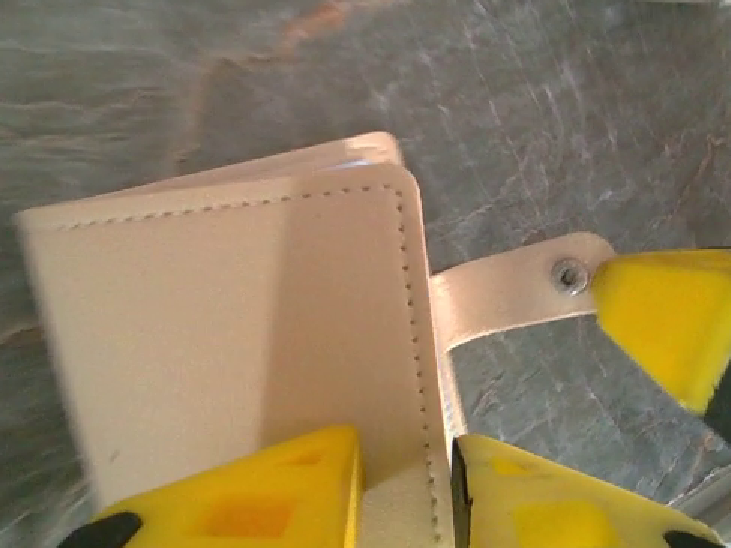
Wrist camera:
The estimated distance from the spot at pixel (x=430, y=422) to the beige wallet seen at (x=224, y=341) is 35 mm.
Of the pair the beige wallet seen at (x=224, y=341) and the spot at pixel (x=655, y=329), the one farther out is the spot at pixel (x=655, y=329).
Looking at the spot at pixel (x=581, y=529) and the spot at pixel (x=227, y=305), the camera sits closer to the spot at pixel (x=581, y=529).
From the lens, the spot at pixel (x=725, y=30) is about 252 mm away.
A string stretched from the spot at pixel (x=197, y=404) to the spot at pixel (x=98, y=304) would measure 23 mm.
distance from the spot at pixel (x=725, y=30) to the spot at pixel (x=227, y=305) is roughly 268 mm
From the viewpoint of this photo, the spot at pixel (x=98, y=304) is 98 mm away.
From the viewpoint of this photo, the spot at pixel (x=430, y=422) is 93 mm away.
